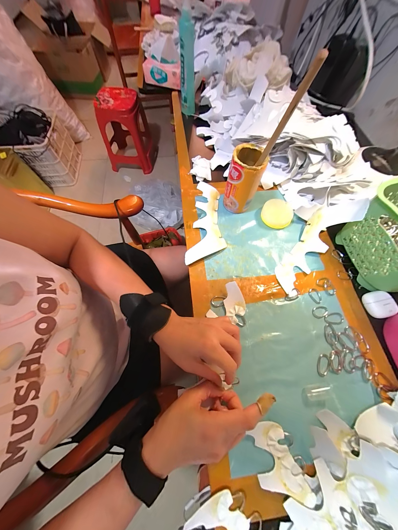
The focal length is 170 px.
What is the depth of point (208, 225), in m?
0.37
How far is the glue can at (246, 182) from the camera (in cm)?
35.3
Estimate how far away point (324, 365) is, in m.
0.28
